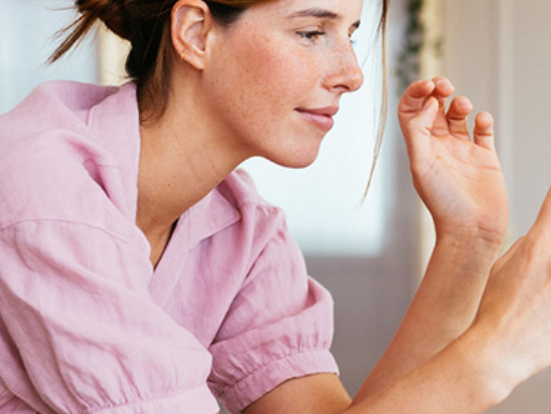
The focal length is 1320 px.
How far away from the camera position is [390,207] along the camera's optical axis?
4204mm

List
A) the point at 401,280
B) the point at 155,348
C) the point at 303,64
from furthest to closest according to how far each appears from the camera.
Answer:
the point at 401,280, the point at 303,64, the point at 155,348

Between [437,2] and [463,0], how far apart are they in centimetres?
9

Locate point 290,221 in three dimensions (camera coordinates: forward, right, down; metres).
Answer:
(3.84, 0.04, 0.04)

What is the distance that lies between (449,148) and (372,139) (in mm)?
2635

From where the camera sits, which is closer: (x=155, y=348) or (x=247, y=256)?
(x=155, y=348)

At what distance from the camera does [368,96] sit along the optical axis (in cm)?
406

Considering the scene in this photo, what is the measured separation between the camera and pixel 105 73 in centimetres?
341

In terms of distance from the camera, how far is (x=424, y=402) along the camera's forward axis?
1113 millimetres

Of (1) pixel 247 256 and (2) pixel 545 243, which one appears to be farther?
(1) pixel 247 256

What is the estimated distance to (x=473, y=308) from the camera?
140cm

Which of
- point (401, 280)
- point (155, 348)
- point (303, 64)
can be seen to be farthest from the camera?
point (401, 280)

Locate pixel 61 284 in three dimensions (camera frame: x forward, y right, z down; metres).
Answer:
(1.12, -0.18, 0.07)

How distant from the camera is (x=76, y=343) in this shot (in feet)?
3.62

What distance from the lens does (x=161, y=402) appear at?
1.11 metres

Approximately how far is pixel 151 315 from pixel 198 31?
35cm

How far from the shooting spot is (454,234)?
1.39 m

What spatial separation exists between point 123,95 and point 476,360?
0.48 m

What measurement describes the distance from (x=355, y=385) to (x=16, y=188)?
2.98 m

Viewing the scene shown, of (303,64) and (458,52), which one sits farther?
(458,52)

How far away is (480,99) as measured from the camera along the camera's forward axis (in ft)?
14.2

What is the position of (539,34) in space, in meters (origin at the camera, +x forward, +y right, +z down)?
(4.14, 0.81, -0.53)

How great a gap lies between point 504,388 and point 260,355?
1.31ft
